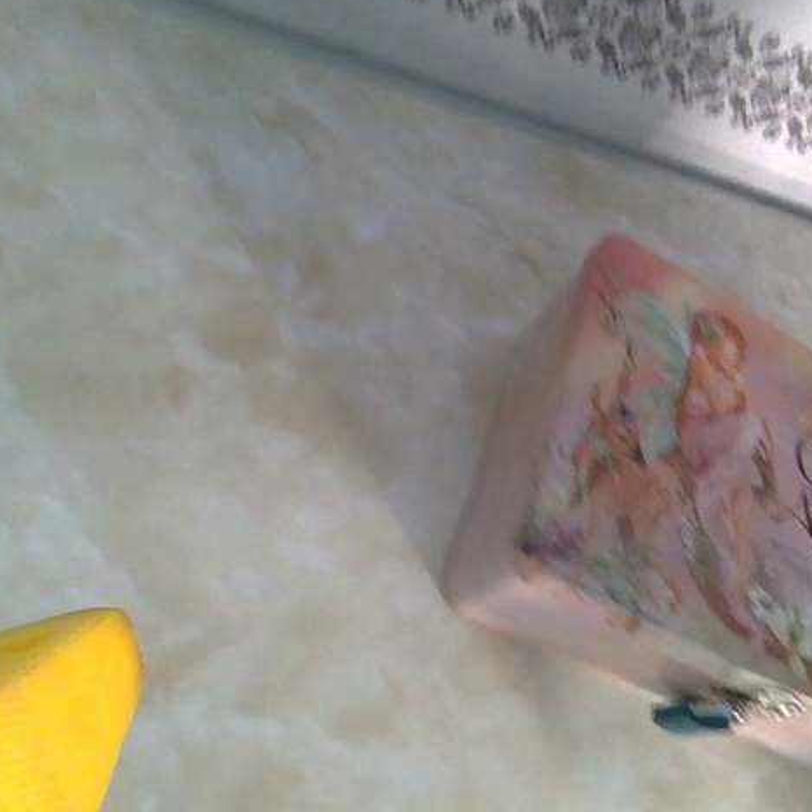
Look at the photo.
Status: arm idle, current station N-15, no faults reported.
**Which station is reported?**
Station N-15

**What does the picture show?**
A small decorated box with winged figures on its lid sits on a marbled surface, with a gripper finger at the lower left and a patterned white surface at the top right.

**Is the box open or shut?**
The box is shut.

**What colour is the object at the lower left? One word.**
Yellow

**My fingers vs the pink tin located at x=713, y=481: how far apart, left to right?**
9.8 cm right

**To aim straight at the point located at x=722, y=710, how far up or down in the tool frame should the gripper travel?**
16.7 cm down

